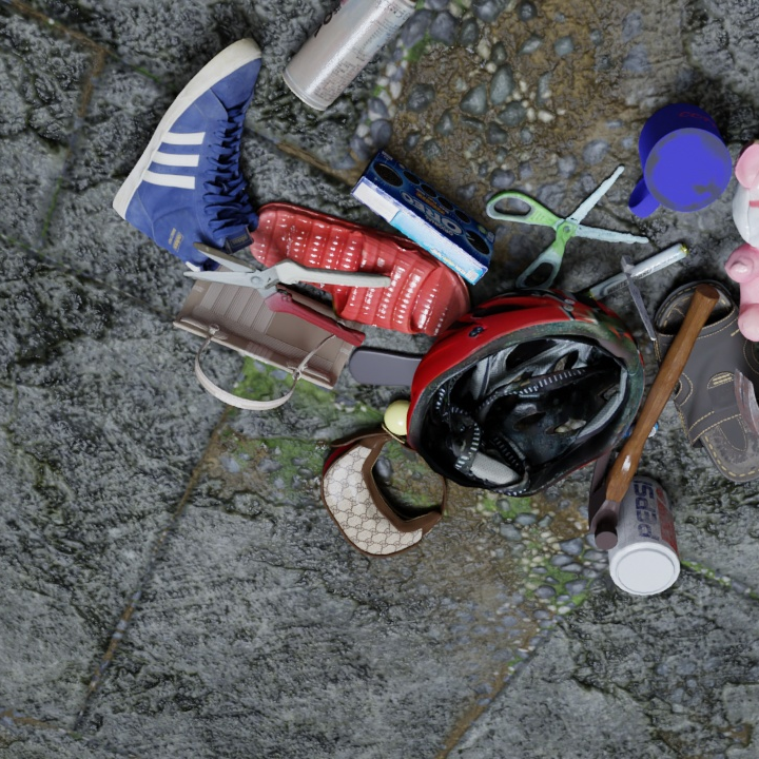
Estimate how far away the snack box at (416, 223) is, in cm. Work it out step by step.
Edge pixels: (365, 171), (489, 265)
Physical size parallel to the image plane: about 15.5 cm
Apparent size = sqrt((489 - 365)^2 + (265 - 171)^2) = 156 px
Focal length: about 970 px
Distance from the camera = focal length * physical size / apparent size = 970 * 15.5 / 156 = 96.4 cm
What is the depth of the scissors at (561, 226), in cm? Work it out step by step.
Edge pixels: (485, 214), (624, 168)
Physical size parallel to the image plane: about 15.2 cm
Apparent size = sqrt((624 - 485)^2 + (214 - 168)^2) = 146 px
Distance from the camera = focal length * physical size / apparent size = 970 * 15.2 / 146 = 101.0 cm
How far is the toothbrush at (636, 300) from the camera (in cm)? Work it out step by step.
Edge pixels: (624, 256), (652, 343)
Physical size parallel to the image plane: about 8.9 cm
Apparent size = sqrt((652 - 624)^2 + (343 - 256)^2) = 91 px
Distance from the camera = focal length * physical size / apparent size = 970 * 8.9 / 91 = 94.9 cm
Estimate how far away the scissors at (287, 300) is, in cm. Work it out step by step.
Edge pixels: (186, 271), (362, 343)
Physical size parallel to the image plane: about 19.0 cm
Apparent size = sqrt((362 - 186)^2 + (343 - 271)^2) = 190 px
Distance from the camera = focal length * physical size / apparent size = 970 * 19.0 / 190 = 97.0 cm
